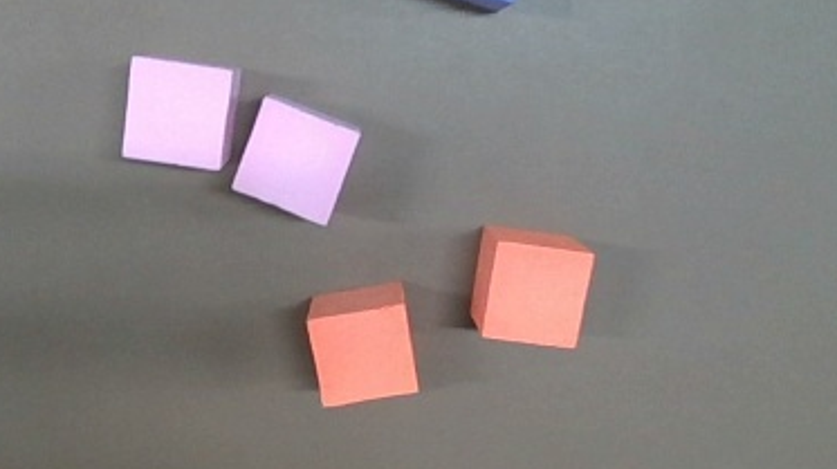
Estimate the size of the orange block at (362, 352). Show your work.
Real span: about 7.0 cm
Edges: (353, 291), (370, 397)
Span in pixels = sqrt((370 - 353)^2 + (397 - 291)^2) = 107 px
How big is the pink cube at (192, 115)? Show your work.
Real span: about 6.0 cm
Edges: (129, 106), (231, 121)
Span in pixels = sqrt((231 - 129)^2 + (121 - 106)^2) = 103 px
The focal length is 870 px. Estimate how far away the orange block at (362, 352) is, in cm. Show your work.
Distance = focal length * real span / span in pixels = 870 * 7.0 / 107 = 56.9 cm
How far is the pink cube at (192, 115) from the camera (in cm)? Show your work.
Distance = focal length * real span / span in pixels = 870 * 6.0 / 103 = 50.7 cm
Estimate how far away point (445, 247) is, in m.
0.586
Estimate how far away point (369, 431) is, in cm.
61.7
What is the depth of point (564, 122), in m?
0.565
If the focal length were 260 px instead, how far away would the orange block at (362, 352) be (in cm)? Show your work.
Distance = focal length * real span / span in pixels = 260 * 7.0 / 107 = 17.0 cm
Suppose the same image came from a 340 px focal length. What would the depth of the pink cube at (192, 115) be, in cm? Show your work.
Distance = focal length * real span / span in pixels = 340 * 6.0 / 103 = 19.8 cm
